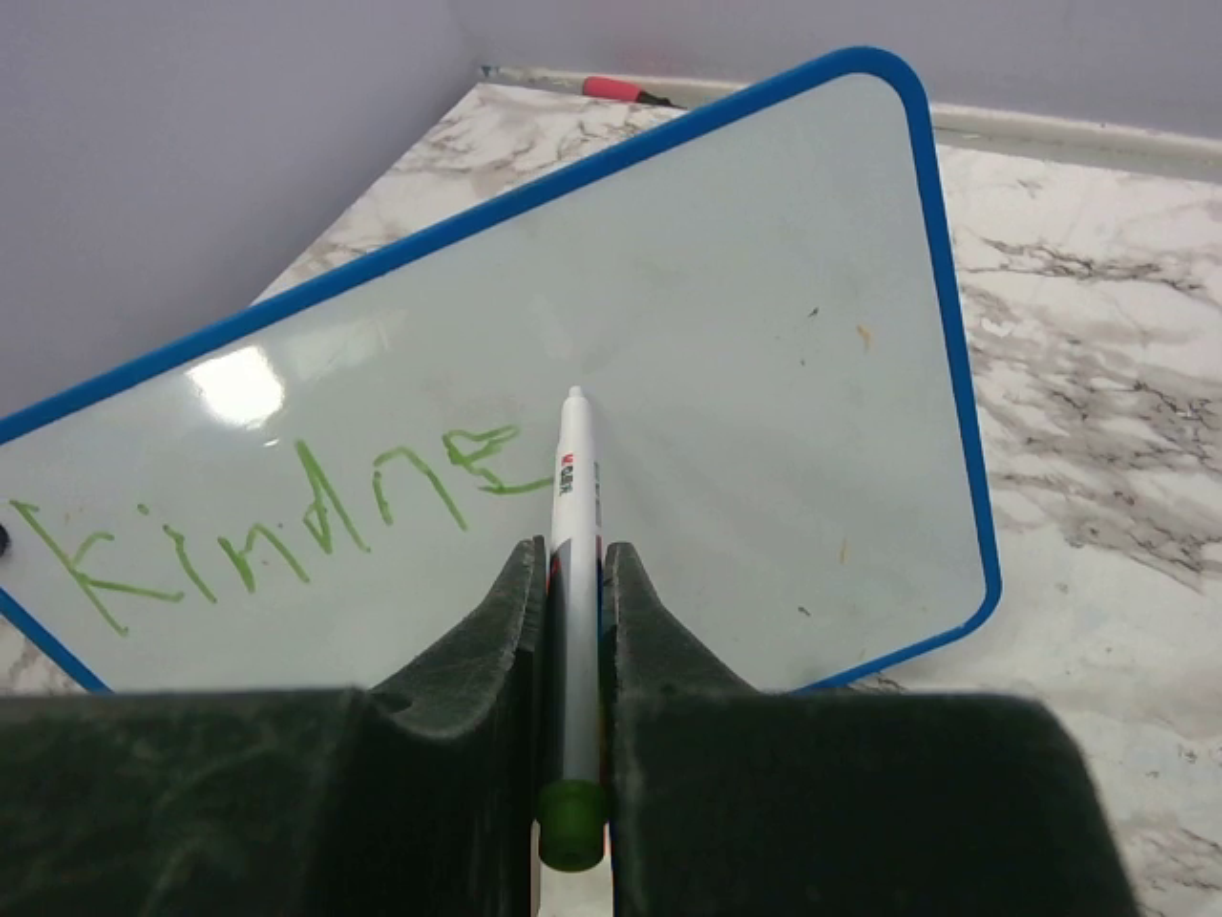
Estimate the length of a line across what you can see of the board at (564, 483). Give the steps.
Physical size ≈ 29.5 cm
Edge pixels: (84, 685), (959, 318)
Apparent size = √((959 − 84)² + (685 − 318)²) = 949 px
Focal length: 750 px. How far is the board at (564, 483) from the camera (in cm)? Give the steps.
Distance = focal length × physical size / apparent size = 750 × 29.5 / 949 = 23.3 cm
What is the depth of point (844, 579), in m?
0.256
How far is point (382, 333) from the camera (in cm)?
20.0
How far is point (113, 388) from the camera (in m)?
0.197
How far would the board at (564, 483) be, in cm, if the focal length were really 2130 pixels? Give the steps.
Distance = focal length × physical size / apparent size = 2130 × 29.5 / 949 = 66.2 cm
